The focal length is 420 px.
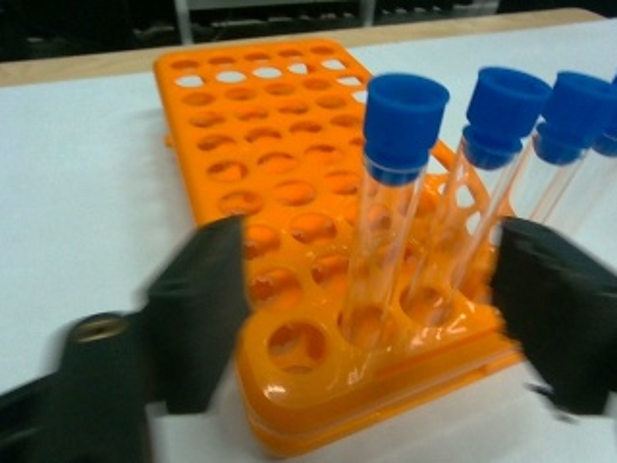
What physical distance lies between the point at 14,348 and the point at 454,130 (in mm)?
292

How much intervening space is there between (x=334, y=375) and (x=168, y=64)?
0.217 m

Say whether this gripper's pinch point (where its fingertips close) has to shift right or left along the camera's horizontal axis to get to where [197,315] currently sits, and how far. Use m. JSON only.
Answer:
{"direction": "left", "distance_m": 0.034}

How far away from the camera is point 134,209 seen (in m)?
0.236

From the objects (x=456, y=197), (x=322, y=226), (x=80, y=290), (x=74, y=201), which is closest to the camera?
(x=456, y=197)

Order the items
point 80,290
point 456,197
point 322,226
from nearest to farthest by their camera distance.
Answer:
point 456,197, point 322,226, point 80,290

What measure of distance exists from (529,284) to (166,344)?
0.067 meters

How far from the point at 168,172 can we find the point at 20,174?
0.276 feet

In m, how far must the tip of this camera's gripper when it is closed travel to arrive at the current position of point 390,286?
0.010

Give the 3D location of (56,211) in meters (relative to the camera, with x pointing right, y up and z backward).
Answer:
(-0.135, 0.011, -0.233)

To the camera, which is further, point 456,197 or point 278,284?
point 278,284

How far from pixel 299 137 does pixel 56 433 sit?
173 mm

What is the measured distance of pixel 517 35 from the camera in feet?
1.510

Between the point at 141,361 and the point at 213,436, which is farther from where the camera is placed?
the point at 213,436

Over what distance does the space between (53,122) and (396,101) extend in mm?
293

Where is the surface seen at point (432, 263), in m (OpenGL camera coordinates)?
(0.037, -0.009, -0.122)

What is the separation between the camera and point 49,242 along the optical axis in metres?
0.217

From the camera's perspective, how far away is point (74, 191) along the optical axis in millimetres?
244

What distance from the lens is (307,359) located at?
0.126 m

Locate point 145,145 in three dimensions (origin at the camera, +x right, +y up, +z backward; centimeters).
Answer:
(-10.6, 5.6, -27.9)

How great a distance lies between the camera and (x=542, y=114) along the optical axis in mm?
102

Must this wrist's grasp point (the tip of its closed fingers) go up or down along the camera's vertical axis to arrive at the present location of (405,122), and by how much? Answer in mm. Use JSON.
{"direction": "up", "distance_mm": 28}

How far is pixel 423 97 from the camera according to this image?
81mm

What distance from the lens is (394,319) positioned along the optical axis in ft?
0.438

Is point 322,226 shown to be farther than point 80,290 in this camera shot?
No

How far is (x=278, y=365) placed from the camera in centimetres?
12.2

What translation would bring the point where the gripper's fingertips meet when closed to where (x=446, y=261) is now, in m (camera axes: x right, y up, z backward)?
(0.024, -0.001, -0.006)
